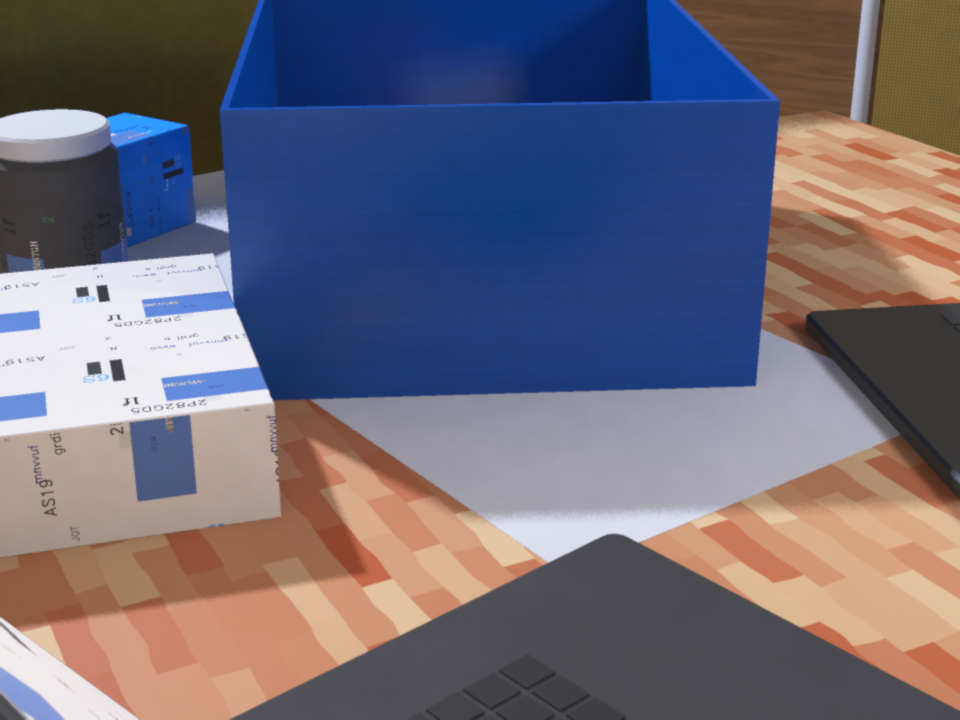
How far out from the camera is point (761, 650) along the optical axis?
1.985ft

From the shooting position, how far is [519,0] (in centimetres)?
116.0

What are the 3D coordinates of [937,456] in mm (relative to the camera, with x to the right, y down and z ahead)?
(236, 50, 765)

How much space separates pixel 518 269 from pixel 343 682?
0.31m

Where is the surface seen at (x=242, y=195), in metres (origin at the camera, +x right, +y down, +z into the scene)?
(-0.128, -0.089, 0.799)

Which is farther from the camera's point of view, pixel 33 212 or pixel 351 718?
pixel 33 212

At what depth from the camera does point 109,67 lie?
1444 millimetres

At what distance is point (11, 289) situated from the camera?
83.7cm

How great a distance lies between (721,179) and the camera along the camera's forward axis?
32.07 inches

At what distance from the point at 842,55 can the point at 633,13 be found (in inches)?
56.61

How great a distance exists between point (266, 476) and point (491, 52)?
560mm

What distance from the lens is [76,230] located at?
94.5 cm

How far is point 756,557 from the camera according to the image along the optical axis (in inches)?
27.33

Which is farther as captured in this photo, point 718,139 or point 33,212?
point 33,212

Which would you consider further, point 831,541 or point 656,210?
point 656,210

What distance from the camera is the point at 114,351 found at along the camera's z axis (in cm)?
75.7

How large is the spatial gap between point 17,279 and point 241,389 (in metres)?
0.21
